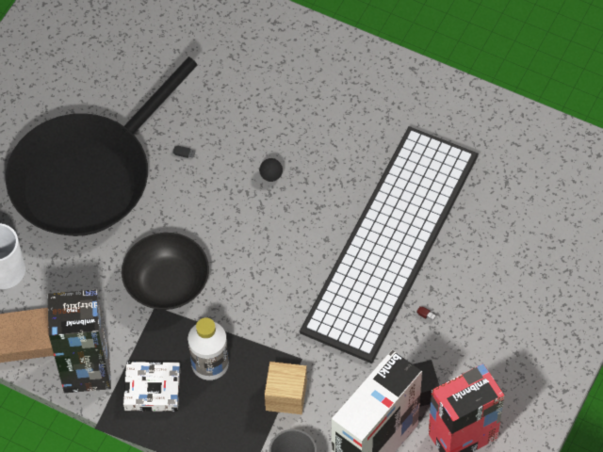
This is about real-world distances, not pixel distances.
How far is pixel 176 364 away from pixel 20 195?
42.4cm

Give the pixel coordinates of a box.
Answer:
[380, 409]

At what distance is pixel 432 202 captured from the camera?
351.2 cm

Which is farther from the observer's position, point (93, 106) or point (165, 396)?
point (93, 106)

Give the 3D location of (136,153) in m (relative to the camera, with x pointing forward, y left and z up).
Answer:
(3.555, 0.280, 0.124)

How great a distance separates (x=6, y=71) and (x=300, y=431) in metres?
0.900

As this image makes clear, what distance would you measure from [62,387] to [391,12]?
1.499 meters

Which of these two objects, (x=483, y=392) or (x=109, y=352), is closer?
(x=483, y=392)

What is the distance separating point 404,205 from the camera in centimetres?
351.1

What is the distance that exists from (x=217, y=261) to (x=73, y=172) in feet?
0.992

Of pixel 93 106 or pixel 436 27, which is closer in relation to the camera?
pixel 93 106

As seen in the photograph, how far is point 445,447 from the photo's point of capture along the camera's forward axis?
3.262 m

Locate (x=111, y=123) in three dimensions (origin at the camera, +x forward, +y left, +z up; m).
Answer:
(3.572, 0.323, 0.174)

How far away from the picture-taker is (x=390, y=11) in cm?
453.1

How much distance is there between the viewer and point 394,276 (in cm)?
344.4

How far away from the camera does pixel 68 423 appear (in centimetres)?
405.8

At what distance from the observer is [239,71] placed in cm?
367.1

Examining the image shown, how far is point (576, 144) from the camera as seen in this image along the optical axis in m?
3.585
